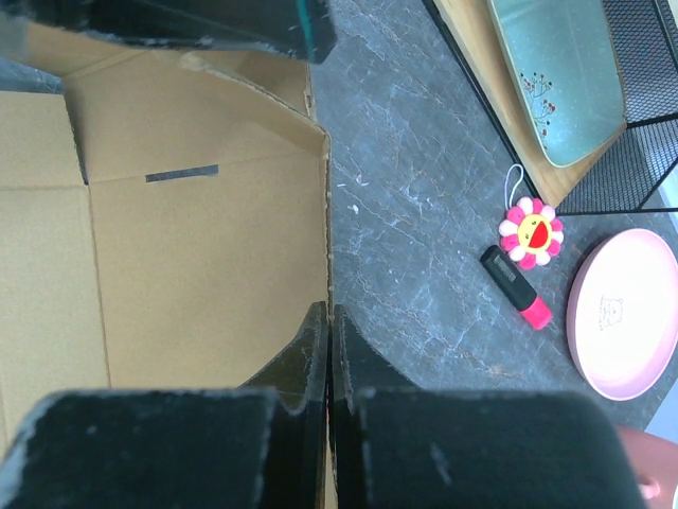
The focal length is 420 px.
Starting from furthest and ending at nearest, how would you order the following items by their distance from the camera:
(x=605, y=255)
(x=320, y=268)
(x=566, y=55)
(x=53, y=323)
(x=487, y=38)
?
1. (x=605, y=255)
2. (x=566, y=55)
3. (x=487, y=38)
4. (x=53, y=323)
5. (x=320, y=268)

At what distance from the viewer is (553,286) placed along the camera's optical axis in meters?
0.453

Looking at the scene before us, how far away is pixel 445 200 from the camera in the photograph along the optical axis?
385 mm

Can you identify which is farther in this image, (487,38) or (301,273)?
(487,38)

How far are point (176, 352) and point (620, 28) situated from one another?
1.700ft

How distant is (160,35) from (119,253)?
19.2 cm

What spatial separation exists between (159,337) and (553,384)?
1.385ft

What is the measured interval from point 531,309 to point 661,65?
298 millimetres

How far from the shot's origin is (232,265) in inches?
8.11

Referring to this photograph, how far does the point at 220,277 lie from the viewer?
0.695 ft

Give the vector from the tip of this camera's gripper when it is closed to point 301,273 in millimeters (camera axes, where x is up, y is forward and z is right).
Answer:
(13, 33, -14)

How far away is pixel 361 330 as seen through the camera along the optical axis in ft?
1.173

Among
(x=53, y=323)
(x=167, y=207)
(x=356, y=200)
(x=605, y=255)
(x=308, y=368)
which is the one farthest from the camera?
(x=605, y=255)

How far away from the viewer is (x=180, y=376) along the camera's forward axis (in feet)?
0.795

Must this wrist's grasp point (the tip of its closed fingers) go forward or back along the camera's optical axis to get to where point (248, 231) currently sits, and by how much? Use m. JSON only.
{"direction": "forward", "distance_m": 0.048}

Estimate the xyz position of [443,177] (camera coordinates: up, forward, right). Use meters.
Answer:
(0.072, 0.382, 0.098)

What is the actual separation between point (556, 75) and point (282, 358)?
428mm

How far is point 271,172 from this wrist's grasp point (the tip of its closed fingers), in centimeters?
7.3

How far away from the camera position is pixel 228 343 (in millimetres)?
215

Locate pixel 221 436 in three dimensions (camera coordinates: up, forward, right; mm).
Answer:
(-14, 32, -9)

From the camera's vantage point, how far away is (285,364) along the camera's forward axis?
0.091 meters

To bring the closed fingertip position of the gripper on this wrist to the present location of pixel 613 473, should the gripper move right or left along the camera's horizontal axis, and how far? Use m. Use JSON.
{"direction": "right", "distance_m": 0.022}

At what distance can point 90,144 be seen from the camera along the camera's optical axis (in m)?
0.253

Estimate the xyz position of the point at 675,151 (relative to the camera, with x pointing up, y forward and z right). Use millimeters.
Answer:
(97, 383, 316)

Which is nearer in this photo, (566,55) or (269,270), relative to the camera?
(269,270)

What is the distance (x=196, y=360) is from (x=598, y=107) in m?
0.438

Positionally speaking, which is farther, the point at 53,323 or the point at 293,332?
the point at 53,323
